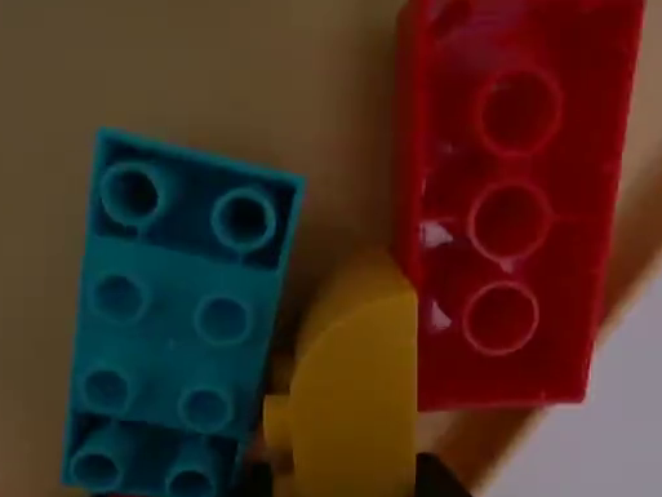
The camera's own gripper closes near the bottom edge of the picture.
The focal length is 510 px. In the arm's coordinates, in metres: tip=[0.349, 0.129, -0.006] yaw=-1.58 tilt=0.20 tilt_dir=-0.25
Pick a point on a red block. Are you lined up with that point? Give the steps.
Red block: at (514, 207)
Going straight down, the gripper lands at: (346, 484)
Error right in the picture ~ 0.028 m
Error up in the picture ~ 0.052 m
Picture right, in the arm's axes = (cos(yaw), sin(yaw)) = (cos(-1.58), sin(-1.58)) = (-0.009, -1.000)
Picture up, in the arm's axes = (-sin(yaw), cos(yaw)) = (1.000, -0.009)
Move = error right * picture right + error up * picture up = 0.028 * (-0.009, -1.000) + 0.052 * (1.000, -0.009) = (0.052, -0.028) m
New position = tip + move = (0.349, 0.129) + (0.052, -0.028) = (0.401, 0.101) m
Distance to move = sqrt(0.052**2 + (-0.028)**2) = 0.059 m
Lined up (within 0.02 m)? 0.059 >= 0.02, so no
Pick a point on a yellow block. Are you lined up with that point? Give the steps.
Yellow block: at (359, 425)
Going straight down, the gripper lands at: (346, 484)
Error right in the picture ~ 0.002 m
Error up in the picture ~ 0.019 m
Picture right, in the arm's axes = (cos(yaw), sin(yaw)) = (cos(-1.58), sin(-1.58)) = (-0.009, -1.000)
Picture up, in the arm's axes = (-sin(yaw), cos(yaw)) = (1.000, -0.009)
Move = error right * picture right + error up * picture up = 0.002 * (-0.009, -1.000) + 0.019 * (1.000, -0.009) = (0.019, -0.002) m
New position = tip + move = (0.349, 0.129) + (0.019, -0.002) = (0.368, 0.127) m
Distance to move = sqrt(0.019**2 + (-0.002)**2) = 0.019 m
Lined up (within 0.02 m)? 0.019 < 0.02, so yes
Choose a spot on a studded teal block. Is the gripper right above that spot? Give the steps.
Studded teal block: at (178, 310)
Going straight down, the gripper lands at: (346, 484)
Error right in the picture ~ -0.027 m
Error up in the picture ~ 0.036 m
Picture right, in the arm's axes = (cos(yaw), sin(yaw)) = (cos(-1.58), sin(-1.58)) = (-0.009, -1.000)
Picture up, in the arm's axes = (-sin(yaw), cos(yaw)) = (1.000, -0.009)
Move = error right * picture right + error up * picture up = -0.027 * (-0.009, -1.000) + 0.036 * (1.000, -0.009) = (0.036, 0.027) m
New position = tip + move = (0.349, 0.129) + (0.036, 0.027) = (0.385, 0.156) m
Distance to move = sqrt(0.036**2 + 0.027**2) = 0.045 m
Lined up (within 0.02 m)? 0.045 >= 0.02, so no
